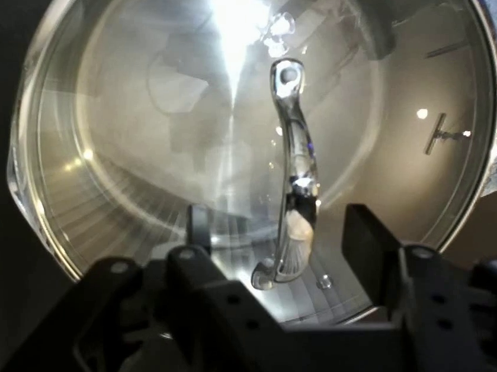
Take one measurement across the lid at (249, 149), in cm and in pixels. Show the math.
Real size ≈ 25.4 cm
Opposite edges: (12, 149), (490, 149)
Apparent size = 490 - 12 = 478 px
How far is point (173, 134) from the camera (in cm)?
32.8
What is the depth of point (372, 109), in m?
0.31
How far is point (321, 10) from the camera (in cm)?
29.5
